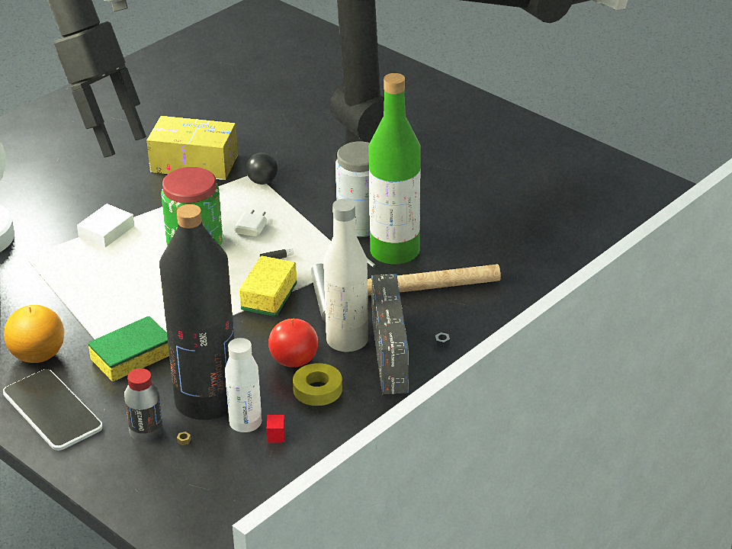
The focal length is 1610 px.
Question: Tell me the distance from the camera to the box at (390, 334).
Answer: approximately 2.18 m

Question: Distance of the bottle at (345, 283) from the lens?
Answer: approximately 2.21 m

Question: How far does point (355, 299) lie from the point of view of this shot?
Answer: approximately 2.23 m

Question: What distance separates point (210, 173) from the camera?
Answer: approximately 2.44 m

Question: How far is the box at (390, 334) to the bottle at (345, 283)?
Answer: approximately 0.09 m

